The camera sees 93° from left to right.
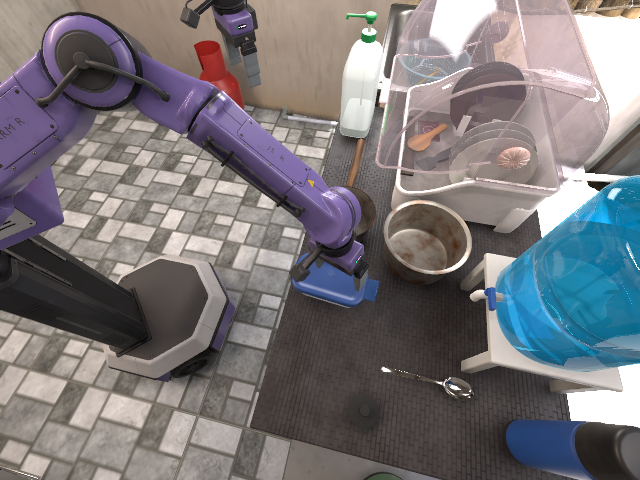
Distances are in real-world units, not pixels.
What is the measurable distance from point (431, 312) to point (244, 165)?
1.819 feet

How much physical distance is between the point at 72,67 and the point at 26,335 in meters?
1.686

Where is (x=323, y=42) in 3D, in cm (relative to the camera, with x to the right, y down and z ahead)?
(2.0, -110.4, 170.0)

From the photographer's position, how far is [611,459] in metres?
0.371

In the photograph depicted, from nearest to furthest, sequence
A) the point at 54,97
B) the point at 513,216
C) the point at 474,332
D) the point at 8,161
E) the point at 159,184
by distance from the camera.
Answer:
the point at 54,97 < the point at 8,161 < the point at 474,332 < the point at 513,216 < the point at 159,184

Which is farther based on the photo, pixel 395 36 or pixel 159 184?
pixel 159 184

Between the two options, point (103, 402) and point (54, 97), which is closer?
point (54, 97)

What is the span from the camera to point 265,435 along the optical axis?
1.209 meters

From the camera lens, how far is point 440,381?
2.068 ft

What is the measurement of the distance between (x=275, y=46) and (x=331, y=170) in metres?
1.290

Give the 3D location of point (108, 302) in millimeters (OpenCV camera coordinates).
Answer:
(-697, 206, 1002)

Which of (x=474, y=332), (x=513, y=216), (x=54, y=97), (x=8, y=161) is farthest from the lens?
(x=513, y=216)

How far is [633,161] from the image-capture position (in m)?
1.787

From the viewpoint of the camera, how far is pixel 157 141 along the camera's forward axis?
80.70 inches

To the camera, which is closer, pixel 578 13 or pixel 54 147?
pixel 54 147

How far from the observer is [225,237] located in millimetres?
1668

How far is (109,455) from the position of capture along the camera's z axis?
118.3 centimetres

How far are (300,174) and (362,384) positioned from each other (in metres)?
0.468

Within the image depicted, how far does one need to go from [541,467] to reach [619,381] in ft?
0.635

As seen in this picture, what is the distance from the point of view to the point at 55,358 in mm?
1364

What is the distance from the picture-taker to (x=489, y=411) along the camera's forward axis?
0.617m

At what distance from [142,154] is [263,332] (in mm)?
1458

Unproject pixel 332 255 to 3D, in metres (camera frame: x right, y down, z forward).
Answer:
(0.022, 0.027, 0.528)
